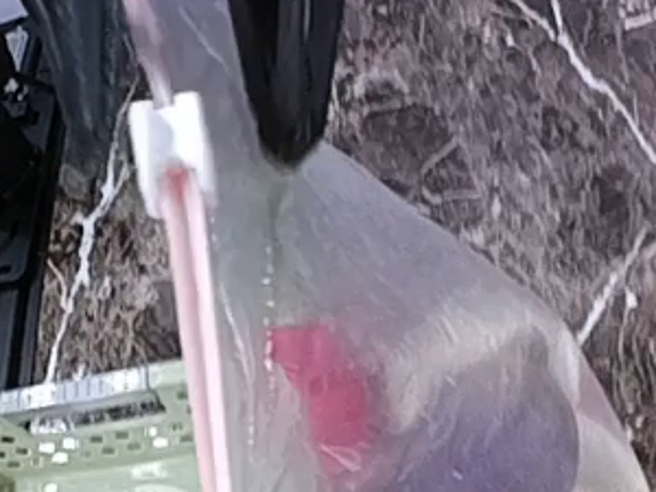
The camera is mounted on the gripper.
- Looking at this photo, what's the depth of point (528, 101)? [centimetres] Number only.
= 48.9
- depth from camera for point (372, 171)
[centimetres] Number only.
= 47.8
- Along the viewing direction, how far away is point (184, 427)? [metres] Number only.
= 0.359
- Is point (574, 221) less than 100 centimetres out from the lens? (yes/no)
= Yes
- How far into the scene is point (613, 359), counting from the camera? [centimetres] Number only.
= 38.1
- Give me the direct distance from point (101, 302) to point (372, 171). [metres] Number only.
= 0.191
